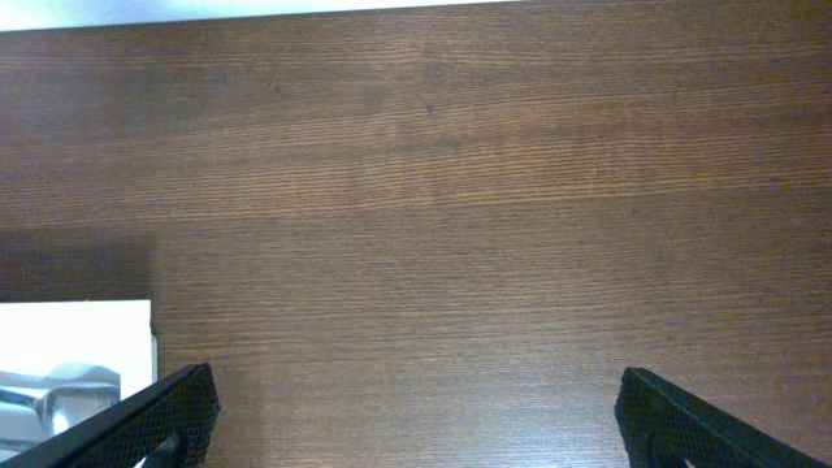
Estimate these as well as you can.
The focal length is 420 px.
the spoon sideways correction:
Left: 9 inches.
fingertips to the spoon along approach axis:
5 inches.
